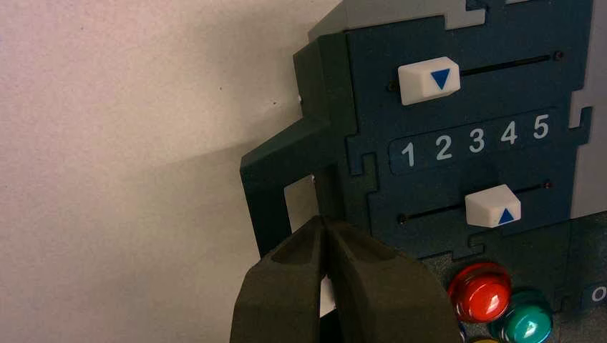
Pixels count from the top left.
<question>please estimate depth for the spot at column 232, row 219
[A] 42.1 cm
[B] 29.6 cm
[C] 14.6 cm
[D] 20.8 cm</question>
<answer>D</answer>
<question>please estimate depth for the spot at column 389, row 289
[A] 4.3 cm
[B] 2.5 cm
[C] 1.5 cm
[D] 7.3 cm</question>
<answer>D</answer>
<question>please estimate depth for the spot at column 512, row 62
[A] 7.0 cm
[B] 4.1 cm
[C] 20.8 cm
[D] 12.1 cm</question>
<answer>D</answer>
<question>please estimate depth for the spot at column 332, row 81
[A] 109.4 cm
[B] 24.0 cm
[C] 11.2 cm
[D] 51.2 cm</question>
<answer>C</answer>
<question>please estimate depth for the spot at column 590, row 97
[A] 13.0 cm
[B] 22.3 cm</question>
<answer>A</answer>
